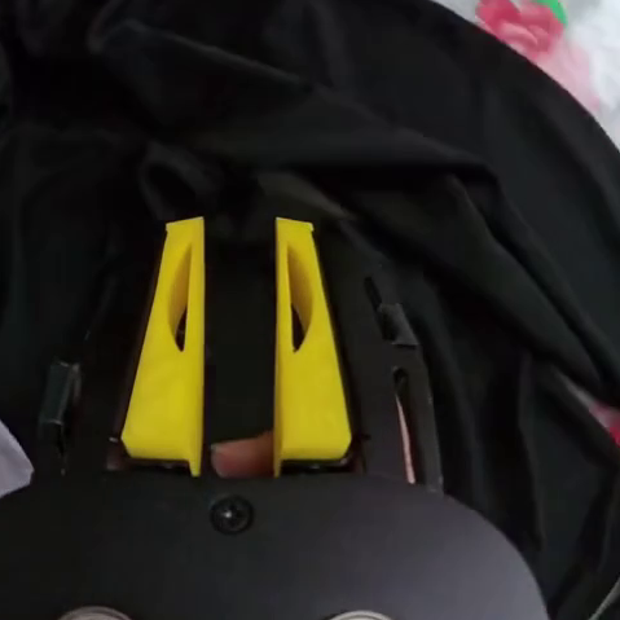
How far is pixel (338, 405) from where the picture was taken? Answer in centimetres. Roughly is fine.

About 7 cm from the camera.

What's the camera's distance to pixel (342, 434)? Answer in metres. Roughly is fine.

About 0.07 m from the camera.

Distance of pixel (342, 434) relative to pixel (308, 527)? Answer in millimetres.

roughly 21 mm

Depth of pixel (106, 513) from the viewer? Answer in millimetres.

Depth: 46 mm.

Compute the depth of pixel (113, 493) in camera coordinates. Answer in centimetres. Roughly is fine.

Pixel (113, 493) sits about 5 cm away.

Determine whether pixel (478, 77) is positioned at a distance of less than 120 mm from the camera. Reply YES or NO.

NO

